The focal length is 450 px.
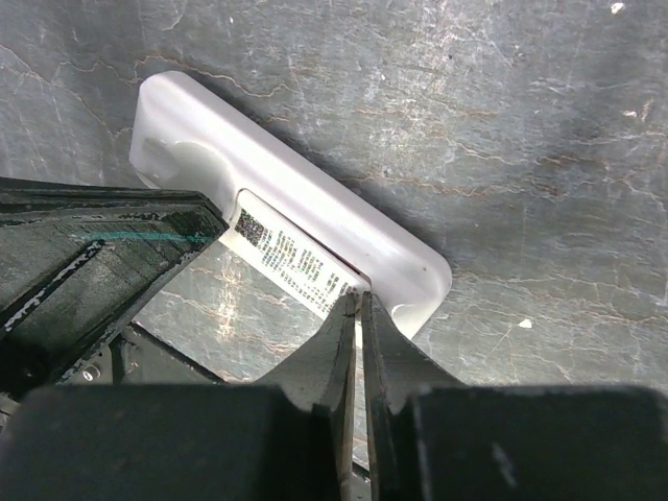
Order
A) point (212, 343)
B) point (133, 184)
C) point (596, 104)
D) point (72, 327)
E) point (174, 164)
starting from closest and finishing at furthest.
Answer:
point (596, 104) → point (72, 327) → point (174, 164) → point (133, 184) → point (212, 343)

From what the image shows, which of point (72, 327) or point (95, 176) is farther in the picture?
point (95, 176)

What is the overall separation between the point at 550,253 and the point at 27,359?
0.164 m

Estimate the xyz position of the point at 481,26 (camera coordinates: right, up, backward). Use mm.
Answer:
(41, 61, -120)

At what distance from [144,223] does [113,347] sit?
0.173 m

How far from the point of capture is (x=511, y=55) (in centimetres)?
12.0

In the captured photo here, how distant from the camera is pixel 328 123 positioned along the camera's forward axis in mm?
155

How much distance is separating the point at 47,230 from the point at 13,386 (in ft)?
0.157

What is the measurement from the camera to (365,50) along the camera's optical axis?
0.455 feet

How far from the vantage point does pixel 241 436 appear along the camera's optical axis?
33 mm

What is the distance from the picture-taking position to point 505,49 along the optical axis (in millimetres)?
120

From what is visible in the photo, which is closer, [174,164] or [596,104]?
[596,104]

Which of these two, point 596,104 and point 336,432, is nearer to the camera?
point 336,432

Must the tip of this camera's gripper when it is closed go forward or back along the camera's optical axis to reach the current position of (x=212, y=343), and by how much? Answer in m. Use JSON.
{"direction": "forward", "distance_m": 0.095}

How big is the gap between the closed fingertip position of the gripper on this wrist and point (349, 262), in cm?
1.4

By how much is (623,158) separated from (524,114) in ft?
0.096

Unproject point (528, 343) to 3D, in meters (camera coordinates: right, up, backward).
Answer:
(0.069, -0.033, -0.155)

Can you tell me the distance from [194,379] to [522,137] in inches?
8.69

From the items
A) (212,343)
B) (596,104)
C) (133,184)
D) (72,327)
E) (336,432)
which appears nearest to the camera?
(336,432)

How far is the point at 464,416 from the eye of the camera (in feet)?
0.106

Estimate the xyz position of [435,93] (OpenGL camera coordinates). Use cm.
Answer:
(3.1, 4.7, -13.4)

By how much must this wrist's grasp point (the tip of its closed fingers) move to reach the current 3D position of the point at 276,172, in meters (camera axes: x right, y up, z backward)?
(-0.028, 0.044, -0.004)

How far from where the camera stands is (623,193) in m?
0.121

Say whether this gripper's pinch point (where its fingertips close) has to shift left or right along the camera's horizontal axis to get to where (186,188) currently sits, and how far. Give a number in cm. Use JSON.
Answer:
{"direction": "left", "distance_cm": 6.2}

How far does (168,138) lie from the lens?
0.550 feet

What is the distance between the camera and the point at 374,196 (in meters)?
0.159

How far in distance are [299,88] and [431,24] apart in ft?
0.163
